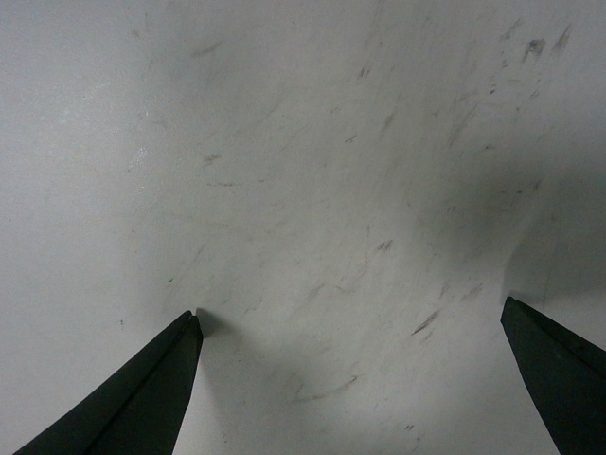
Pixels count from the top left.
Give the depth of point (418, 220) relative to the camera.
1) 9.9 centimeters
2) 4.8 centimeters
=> 1)
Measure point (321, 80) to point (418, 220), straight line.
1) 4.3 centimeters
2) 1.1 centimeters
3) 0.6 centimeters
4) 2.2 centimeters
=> 1)
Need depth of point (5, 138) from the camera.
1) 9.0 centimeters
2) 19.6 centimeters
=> 1)
